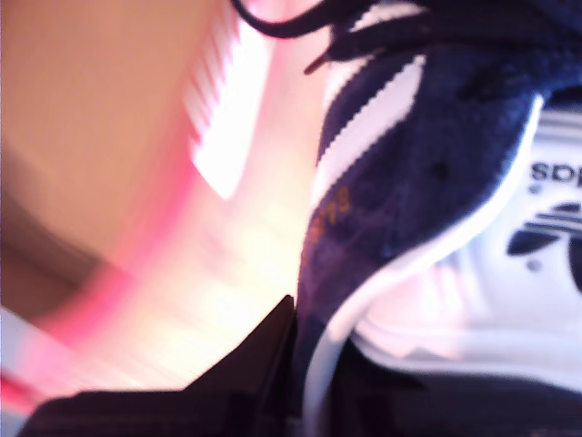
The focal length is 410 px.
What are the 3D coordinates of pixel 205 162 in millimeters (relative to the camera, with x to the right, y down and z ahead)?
(-60, -37, 274)

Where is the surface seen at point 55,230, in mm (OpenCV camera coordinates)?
(-165, 8, 284)

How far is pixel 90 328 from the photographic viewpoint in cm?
28.4

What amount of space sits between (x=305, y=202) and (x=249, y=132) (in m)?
0.059

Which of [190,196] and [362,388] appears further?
[190,196]

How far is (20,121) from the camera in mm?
283

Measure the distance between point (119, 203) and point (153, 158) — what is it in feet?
0.125

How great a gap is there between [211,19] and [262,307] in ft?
0.623

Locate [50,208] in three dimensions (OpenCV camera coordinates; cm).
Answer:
(-16.8, -0.7, 28.4)

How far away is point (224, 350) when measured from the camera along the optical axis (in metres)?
0.277

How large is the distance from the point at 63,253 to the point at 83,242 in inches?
0.64

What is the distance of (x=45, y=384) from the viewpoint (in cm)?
28.8

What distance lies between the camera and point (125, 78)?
0.902ft

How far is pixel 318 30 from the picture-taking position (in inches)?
10.35

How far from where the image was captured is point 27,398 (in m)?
0.289

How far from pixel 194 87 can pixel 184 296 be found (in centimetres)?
13.8

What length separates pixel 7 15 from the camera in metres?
0.280

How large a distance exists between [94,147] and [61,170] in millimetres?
28

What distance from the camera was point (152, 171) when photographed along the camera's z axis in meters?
0.277

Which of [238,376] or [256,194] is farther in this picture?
[256,194]
